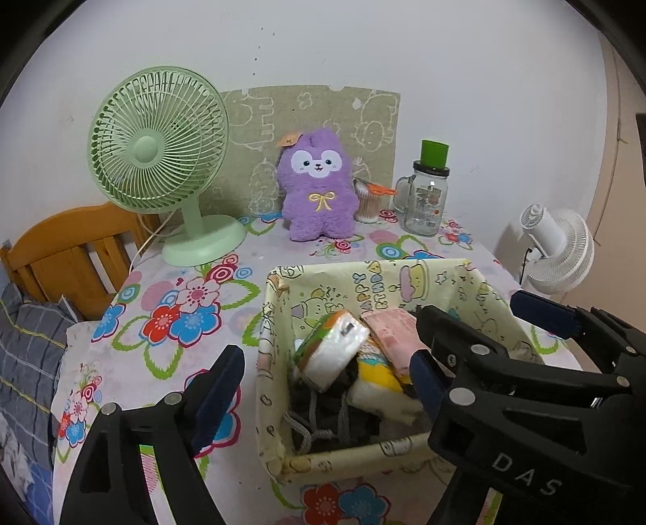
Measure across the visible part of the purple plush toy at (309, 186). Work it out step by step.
Real size ≈ 12.0 cm
Opposite edges: (284, 190), (351, 180)
Size in the image = √((351 − 284)² + (190 − 180)²) = 68 px
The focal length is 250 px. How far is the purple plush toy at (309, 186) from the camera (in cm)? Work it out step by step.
Distance = focal length × real size / size in the image = 250 × 12.0 / 68 = 44.1 cm
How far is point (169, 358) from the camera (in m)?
0.24
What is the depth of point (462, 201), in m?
0.58
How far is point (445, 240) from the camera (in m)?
0.45
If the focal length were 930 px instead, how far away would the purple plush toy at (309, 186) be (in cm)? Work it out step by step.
Distance = focal length × real size / size in the image = 930 × 12.0 / 68 = 164.1 cm
